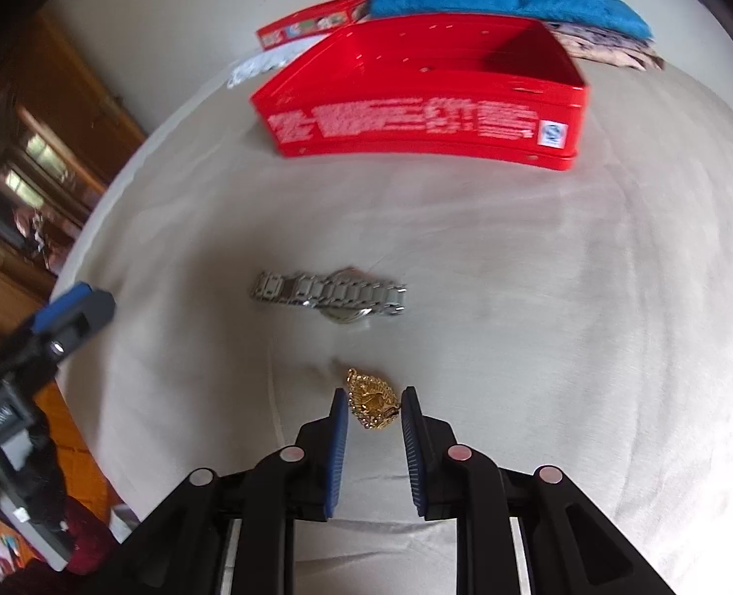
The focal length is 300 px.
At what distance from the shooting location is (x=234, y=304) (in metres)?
0.187

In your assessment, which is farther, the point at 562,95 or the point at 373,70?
the point at 373,70

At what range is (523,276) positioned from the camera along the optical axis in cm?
14.2

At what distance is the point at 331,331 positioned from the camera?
0.519ft

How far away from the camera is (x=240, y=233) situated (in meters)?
0.218

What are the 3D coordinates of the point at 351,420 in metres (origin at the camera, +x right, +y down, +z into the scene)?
(-0.007, 0.058, 0.134)

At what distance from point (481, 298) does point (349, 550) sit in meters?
0.140

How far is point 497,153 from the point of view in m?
0.178

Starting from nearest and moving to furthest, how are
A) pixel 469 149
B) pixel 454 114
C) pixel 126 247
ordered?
pixel 454 114
pixel 469 149
pixel 126 247

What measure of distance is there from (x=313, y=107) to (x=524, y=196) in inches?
6.24

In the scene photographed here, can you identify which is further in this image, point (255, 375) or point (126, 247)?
point (126, 247)

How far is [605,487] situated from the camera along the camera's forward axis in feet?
0.277

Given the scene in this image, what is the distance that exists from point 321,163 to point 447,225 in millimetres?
123

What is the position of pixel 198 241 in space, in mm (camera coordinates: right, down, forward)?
(-146, -51, 233)

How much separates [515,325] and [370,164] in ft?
0.500

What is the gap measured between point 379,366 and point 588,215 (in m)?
0.155

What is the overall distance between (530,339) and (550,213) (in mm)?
83

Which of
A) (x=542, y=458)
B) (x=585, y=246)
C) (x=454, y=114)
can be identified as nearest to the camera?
(x=542, y=458)

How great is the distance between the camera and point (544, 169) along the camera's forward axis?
6.66 inches

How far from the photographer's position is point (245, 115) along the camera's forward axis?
1.130ft

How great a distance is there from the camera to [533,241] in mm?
149

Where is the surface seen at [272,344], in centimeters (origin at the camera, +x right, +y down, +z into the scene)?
(-5.4, 2.6, 16.5)

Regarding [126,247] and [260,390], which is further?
[126,247]
